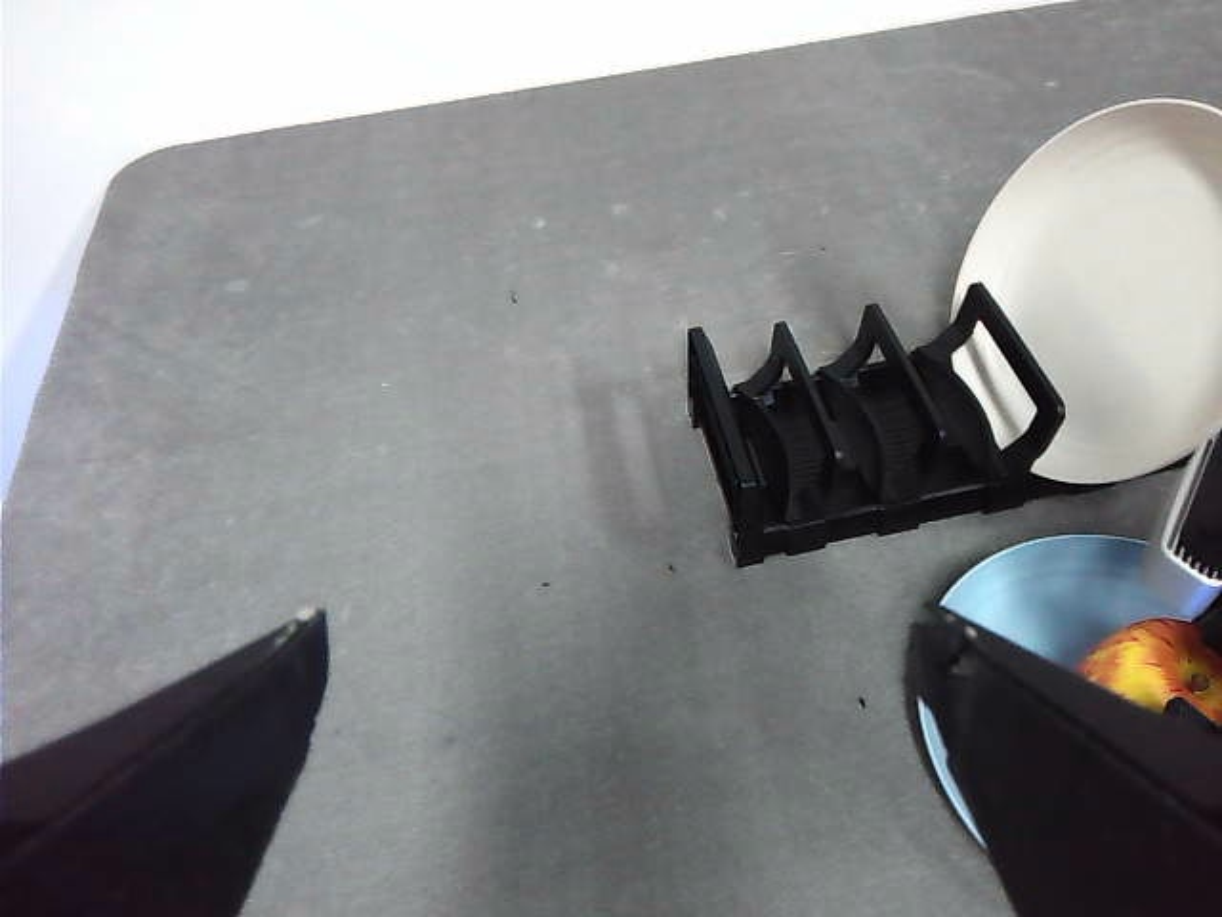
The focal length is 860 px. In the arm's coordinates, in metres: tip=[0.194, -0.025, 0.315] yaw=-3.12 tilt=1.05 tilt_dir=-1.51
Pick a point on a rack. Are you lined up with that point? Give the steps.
Rack: pixel (860, 428)
Going straight down, the gripper lands: below the image
Gap right in the image ≈ 0.121 m
Gap up in the image ≈ 0.285 m
Image right, in the arm's axes = (cos(yaw), sin(yaw)) = (cos(-3.12), sin(-3.12)) = (-1.000, -0.022)
Image up, in the arm's axes = (-sin(yaw), cos(yaw)) = (0.022, -1.000)
Move = gap right · image right + gap up · image up = 0.121 · (-1.000, -0.022) + 0.285 · (0.022, -1.000) = (-0.115, -0.288) m
New position = tip + move = (0.194, -0.025) + (-0.115, -0.288) = (0.079, -0.313) m
Length of the move = √((-0.115)² + (-0.288)²) = 0.310 m
Lined up (within 0.02 m)? 0.310 ≥ 0.02, so no
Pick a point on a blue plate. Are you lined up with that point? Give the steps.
Blue plate: pixel (1033, 593)
Going straight down, the gripper lands: below the image
Gap right in the image ≈ 0.196 m
Gap up in the image ≈ 0.178 m
Image right, in the arm's axes = (cos(yaw), sin(yaw)) = (cos(-3.12), sin(-3.12)) = (-1.000, -0.022)
Image up, in the arm's axes = (-sin(yaw), cos(yaw)) = (0.022, -1.000)
Move = gap right · image right + gap up · image up = 0.196 · (-1.000, -0.022) + 0.178 · (0.022, -1.000) = (-0.192, -0.182) m
New position = tip + move = (0.194, -0.025) + (-0.192, -0.182) = (0.002, -0.207) m
Length of the move = √((-0.192)² + (-0.182)²) = 0.265 m
Lined up (within 0.02 m)? 0.265 ≥ 0.02, so no
